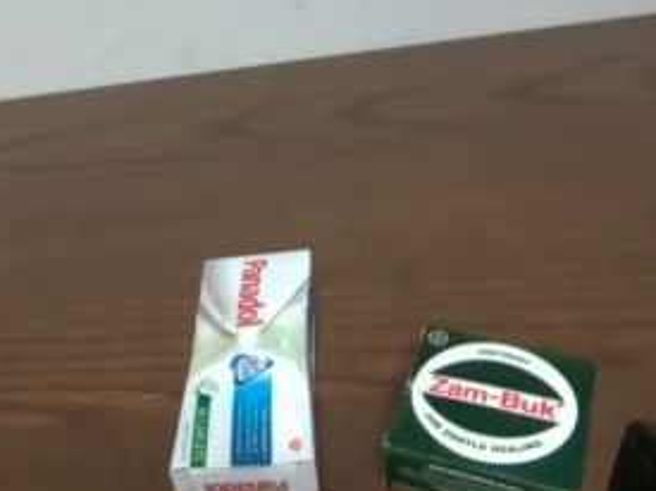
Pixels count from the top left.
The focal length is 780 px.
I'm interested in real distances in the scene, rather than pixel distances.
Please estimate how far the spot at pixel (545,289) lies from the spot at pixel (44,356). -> approximately 0.233 m
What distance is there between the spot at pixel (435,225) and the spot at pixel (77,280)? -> approximately 0.190 m
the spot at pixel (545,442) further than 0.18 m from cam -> yes
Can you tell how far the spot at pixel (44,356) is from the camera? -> approximately 0.353 m
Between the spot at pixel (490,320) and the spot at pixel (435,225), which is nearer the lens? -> the spot at pixel (490,320)
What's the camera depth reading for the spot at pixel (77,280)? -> approximately 0.398 m
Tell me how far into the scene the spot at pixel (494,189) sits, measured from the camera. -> approximately 0.440 m
